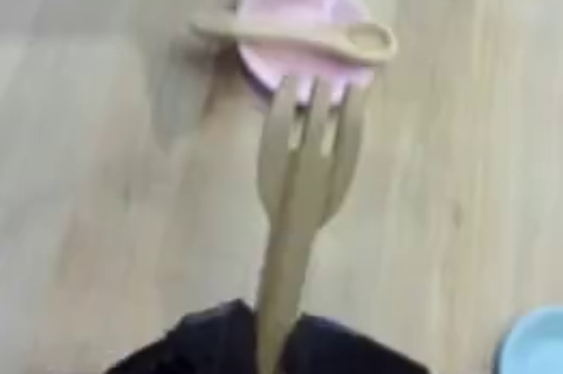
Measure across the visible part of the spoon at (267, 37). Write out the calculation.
True span ≈ 10.7 cm
Edge pixels: (198, 33), (395, 45)
Apparent span = √((395 − 198)² + (45 − 33)²) = 197 px
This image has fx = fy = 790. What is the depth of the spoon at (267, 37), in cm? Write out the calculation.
Distance = focal length × true span / apparent span = 790 × 10.7 / 197 = 42.9 cm
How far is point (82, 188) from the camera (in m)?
0.370
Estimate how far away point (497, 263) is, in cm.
41.9
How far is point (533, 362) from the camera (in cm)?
40.3
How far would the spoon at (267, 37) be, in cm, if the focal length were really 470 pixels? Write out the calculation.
Distance = focal length × true span / apparent span = 470 × 10.7 / 197 = 25.5 cm
